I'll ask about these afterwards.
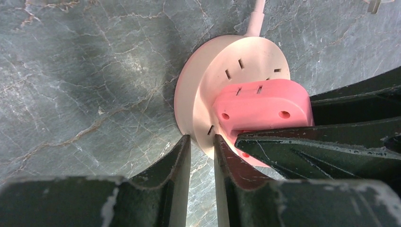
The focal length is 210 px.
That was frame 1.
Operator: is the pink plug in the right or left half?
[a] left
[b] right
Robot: b
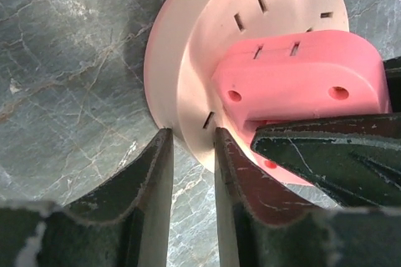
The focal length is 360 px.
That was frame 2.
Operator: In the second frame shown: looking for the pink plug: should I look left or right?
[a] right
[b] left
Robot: a
